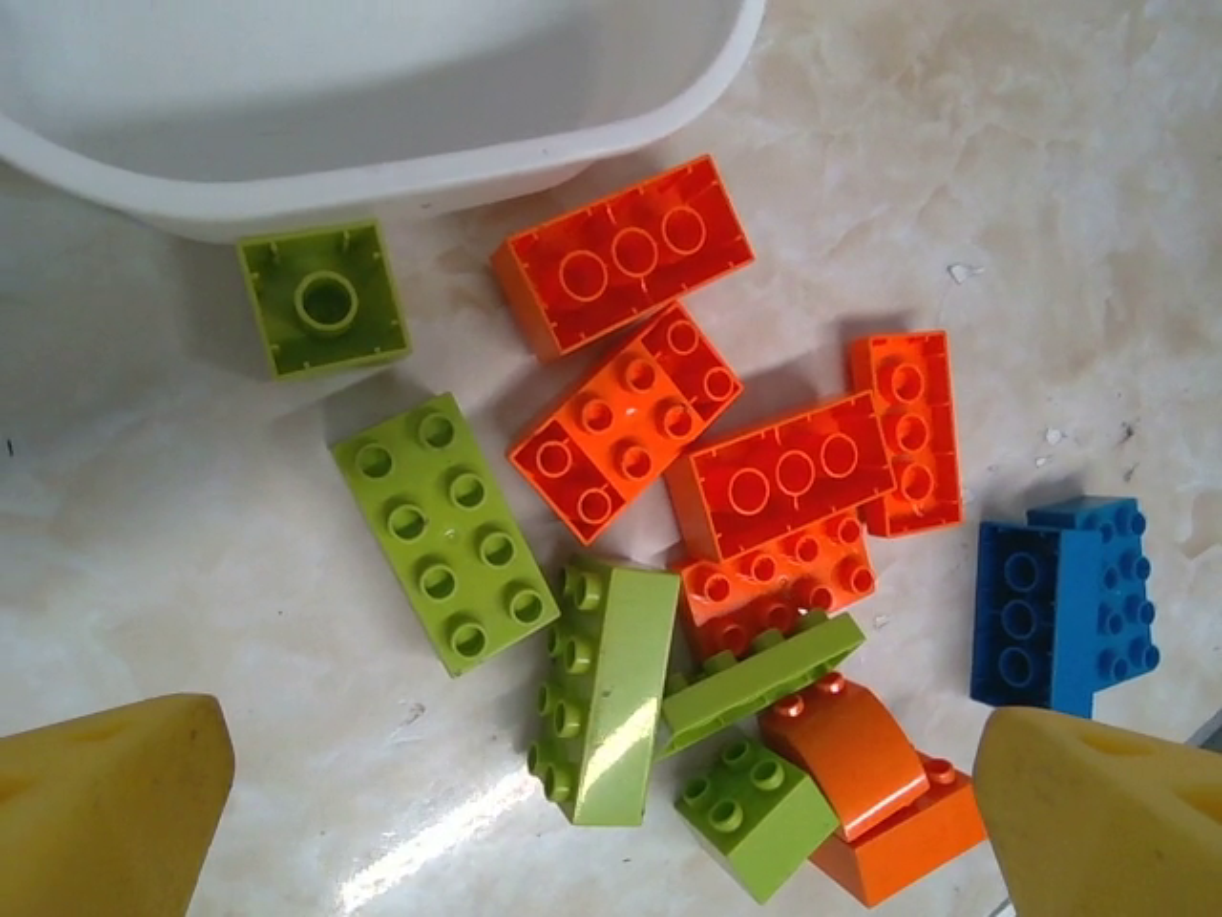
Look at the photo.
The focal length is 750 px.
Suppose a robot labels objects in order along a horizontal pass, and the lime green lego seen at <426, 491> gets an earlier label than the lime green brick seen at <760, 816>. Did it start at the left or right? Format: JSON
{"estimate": "left"}
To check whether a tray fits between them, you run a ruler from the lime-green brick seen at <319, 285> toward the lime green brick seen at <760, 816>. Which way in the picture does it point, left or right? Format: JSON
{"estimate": "right"}
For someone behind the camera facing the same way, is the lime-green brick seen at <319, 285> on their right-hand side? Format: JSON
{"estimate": "no"}
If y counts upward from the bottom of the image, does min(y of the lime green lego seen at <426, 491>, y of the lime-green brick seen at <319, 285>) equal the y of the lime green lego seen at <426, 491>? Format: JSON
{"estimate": "yes"}
